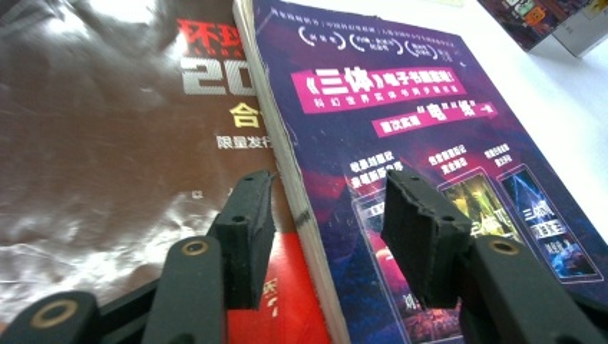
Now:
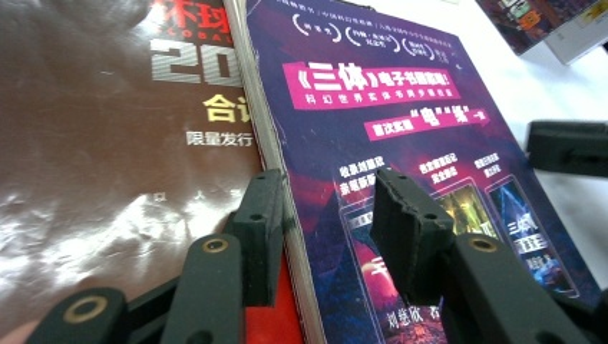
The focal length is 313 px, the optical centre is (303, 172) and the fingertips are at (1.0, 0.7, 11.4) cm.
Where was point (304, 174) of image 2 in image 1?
[316, 170]
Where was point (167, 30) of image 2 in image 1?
[194, 50]
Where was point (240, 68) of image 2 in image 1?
[254, 80]
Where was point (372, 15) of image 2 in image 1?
[373, 22]
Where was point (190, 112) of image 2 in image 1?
[218, 120]
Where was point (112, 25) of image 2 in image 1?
[147, 49]
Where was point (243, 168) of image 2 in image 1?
[268, 167]
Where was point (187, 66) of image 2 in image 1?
[213, 80]
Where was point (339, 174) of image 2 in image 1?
[350, 169]
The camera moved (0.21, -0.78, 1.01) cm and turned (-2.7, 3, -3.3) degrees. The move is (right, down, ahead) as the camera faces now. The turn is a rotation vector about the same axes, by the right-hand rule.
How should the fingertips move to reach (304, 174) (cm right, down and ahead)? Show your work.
Match in image 1: (316, 170)
Lens distortion: small
Without the rotation = (316, 170) rotated by (2.7, -3, 3.3) degrees = (300, 156)
Shift in y = 156 - 174 = -18 px
Pixels from centre = 156 - 172 = -16 px
Depth = (focal length * move down - pixels from centre * move ahead) / shift = (313 * (-0.78) - (-16) * 1.01) / (-18) = (-244.14 - (-16.16)) / (-18) = -227.98 / (-18) = 12.7 cm
Right of the camera = (x - centre x) * depth / focal length = (304 - 303) * 12.7 / 313 = 0.0 cm
Down from the camera = (y - centre y) * depth / focal length = (174 - 172) * 12.7 / 313 = 0.1 cm
Offset = (right, down, depth) - fingertips = (0.0, 0.1, 12.7) - (1.0, 0.7, 11.4) = (-1.0, -0.6, 1.3) cm
Is that point where the fingertips would close? maybe
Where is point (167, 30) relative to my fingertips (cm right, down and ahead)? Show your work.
Match in image 1: (194, 50)
Lens distortion: small
Without the rotation = (194, 50) rotated by (2.7, -3, 3.3) degrees = (181, 23)
Shift in x = 181 - 167 = 14 px
Pixels from centre = 181 - 303 = -122 px
Depth = (focal length * move right - pixels from centre * move ahead) / shift = (313 * 0.21 - (-122) * 1.01) / 14 = (65.73 - (-123.22)) / 14 = 188.95 / 14 = 13.5 cm
Right of the camera: about -6.0 cm
Down from the camera: about -6.2 cm
Offset = (right, down, depth) - fingertips = (-6.0, -6.2, 13.5) - (1.0, 0.7, 11.4) = (-7.0, -6.9, 2.1) cm
Is that point where the fingertips would close? no
